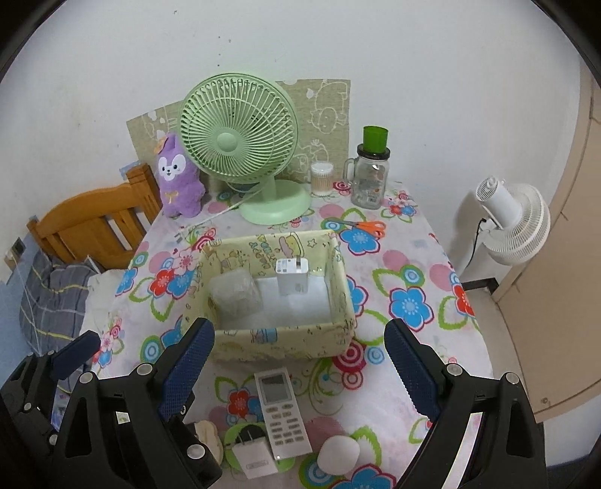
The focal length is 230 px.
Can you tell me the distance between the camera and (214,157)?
34.7cm

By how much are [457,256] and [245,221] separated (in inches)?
36.43

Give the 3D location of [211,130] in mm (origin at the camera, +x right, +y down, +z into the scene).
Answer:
(-137, -200, 306)

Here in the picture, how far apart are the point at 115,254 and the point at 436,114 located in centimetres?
123.9

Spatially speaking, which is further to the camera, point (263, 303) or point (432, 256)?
point (432, 256)

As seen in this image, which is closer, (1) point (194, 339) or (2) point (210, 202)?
(1) point (194, 339)

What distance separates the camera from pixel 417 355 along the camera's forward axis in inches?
3.01

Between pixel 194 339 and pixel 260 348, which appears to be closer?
pixel 194 339

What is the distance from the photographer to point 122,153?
489 mm

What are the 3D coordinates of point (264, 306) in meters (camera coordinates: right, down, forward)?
(-0.054, 0.077, 0.355)

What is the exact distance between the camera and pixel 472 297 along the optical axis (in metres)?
1.103

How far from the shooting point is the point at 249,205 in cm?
52.7

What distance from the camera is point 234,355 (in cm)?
27.0

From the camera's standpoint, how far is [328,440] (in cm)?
20.9

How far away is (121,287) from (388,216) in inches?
24.97

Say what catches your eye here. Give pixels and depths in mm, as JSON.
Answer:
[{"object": "fabric box", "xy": [278, 340], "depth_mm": 232}, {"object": "remote", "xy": [283, 410], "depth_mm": 233}]

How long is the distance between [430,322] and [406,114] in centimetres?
50.5

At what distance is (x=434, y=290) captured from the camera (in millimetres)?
355
